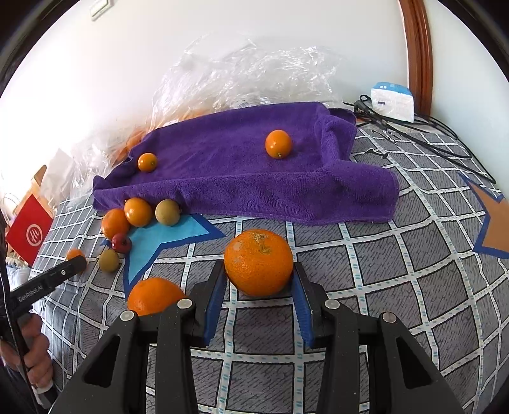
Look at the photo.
<question>Tell me the move, in the camera's own directions (left/right, up/down, forward/back), that brings the purple towel at column 214, row 166 to where the large orange at column 258, row 259 is. Answer in centimeters.</question>
<answer>right by 5.5 cm, down by 8.6 cm, back by 14.1 cm</answer>
<question>I'm curious, is the large orange at column 258, row 259 wider than 5 cm?</question>
<answer>nope</answer>
